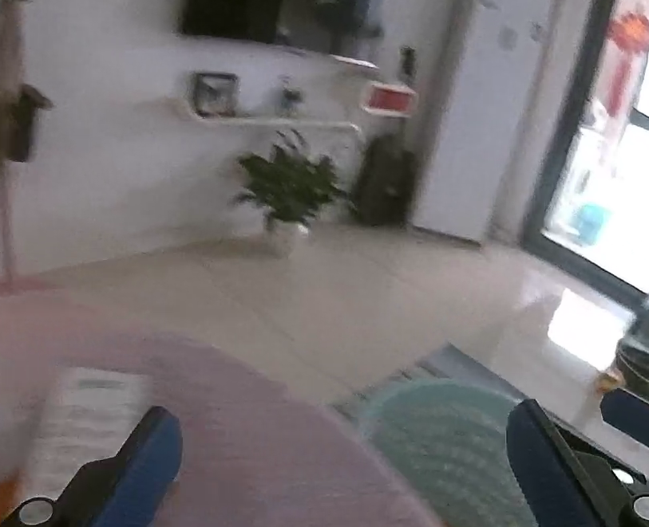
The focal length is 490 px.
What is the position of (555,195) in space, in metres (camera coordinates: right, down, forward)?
(1.497, -0.455, 2.937)

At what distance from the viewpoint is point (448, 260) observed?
2581mm

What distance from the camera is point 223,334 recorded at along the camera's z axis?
1.610m

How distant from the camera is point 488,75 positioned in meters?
2.418

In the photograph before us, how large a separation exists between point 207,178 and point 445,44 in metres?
1.637

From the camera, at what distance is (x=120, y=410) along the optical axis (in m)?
0.254

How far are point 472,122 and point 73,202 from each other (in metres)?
2.027

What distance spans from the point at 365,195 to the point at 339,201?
5.62 inches

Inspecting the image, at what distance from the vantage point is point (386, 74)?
96.49 inches

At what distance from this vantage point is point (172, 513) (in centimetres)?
24.4

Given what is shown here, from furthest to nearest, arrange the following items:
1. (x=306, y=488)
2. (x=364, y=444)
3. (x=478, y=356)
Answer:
(x=478, y=356) > (x=364, y=444) > (x=306, y=488)

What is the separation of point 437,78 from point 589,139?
4.857ft

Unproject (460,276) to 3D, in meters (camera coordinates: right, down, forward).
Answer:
(0.687, 0.062, 2.430)

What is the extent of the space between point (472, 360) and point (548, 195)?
90.37 inches

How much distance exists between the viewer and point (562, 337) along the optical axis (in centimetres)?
125.5

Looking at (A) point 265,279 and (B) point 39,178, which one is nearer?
(B) point 39,178

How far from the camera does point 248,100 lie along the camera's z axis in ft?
6.427

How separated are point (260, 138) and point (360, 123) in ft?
2.050

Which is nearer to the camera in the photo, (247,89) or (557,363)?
(557,363)

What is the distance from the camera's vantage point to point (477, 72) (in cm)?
241.3

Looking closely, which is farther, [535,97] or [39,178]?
[535,97]

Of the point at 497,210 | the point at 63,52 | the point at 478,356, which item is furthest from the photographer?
the point at 497,210

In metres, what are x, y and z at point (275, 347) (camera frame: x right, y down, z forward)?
(-0.165, 0.277, 1.612)
